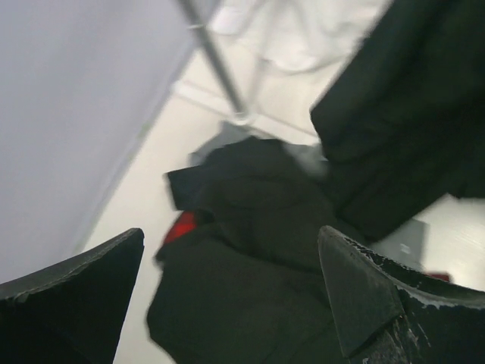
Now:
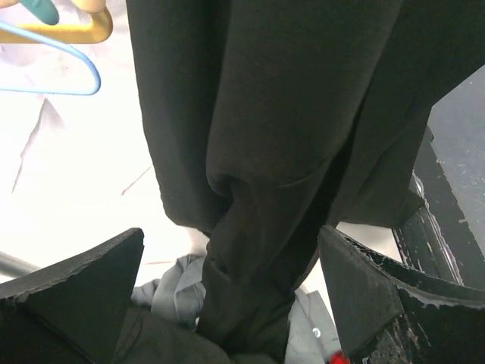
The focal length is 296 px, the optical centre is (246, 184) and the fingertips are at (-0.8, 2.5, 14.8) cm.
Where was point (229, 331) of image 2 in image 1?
[344, 200]
